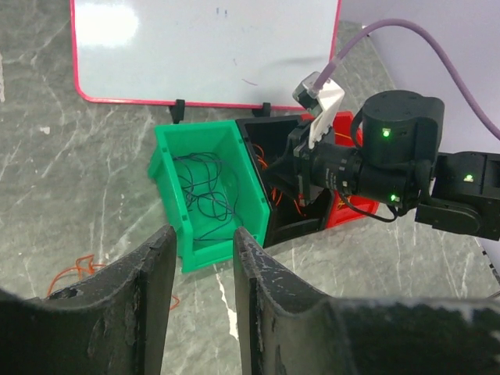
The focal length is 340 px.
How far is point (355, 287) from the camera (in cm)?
54.2
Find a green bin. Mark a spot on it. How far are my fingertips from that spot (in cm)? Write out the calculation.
Where the fingertips would meet: pixel (204, 229), depth ≈ 14.9 cm
Green bin: pixel (190, 142), depth ≈ 47.1 cm
Forward = object depth - fingertip depth = 47.1 - 14.9 = 32.2 cm
Right of the fingertips ≈ -3.2 cm
Down from the fingertips ≈ -8.3 cm
Total distance = √(forward² + right² + down²) = √(32.2² + (-3.2)² + (-8.3)²) = 33.4 cm
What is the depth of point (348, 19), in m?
0.856
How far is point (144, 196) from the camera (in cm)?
46.7
